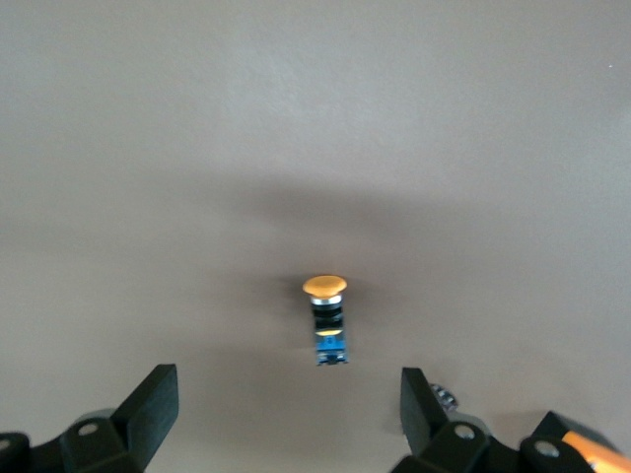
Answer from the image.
Input: Lateral shift needed to align the end effector with the button at (x=325, y=319)? (Unit: m)
Output: 0.020 metres right
Input: Tell me the along-axis distance from the gripper's tips to the button at (x=325, y=319). (Unit: m)
Output: Approximately 0.184 metres
